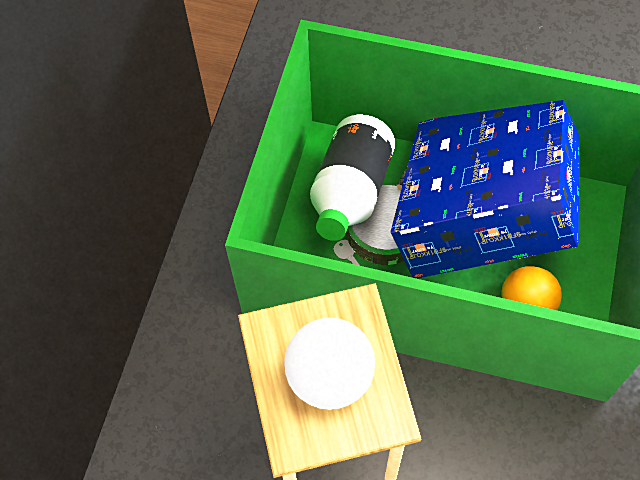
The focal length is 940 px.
does the key at (345, 251) exceed 76 centimeters in distance from the camera
(Y/N)
Answer:
Y
How far does the camera sit from the ball at (329, 363) (cm)? No need to be exact.
Answer:
58 centimeters
How far back from the lens is the box at (489, 189) (cm)? No need to be exact.
Answer:
87 centimeters
Compute the norm of the vector from the box at (489, 189) to the spot at pixel (623, 219). In cm, please. No need to be exact.
Answer:
23 centimeters
Would you say the spot at pixel (137, 255) or the bottle at (351, 174) is farther from the camera?
Answer:
The spot at pixel (137, 255)
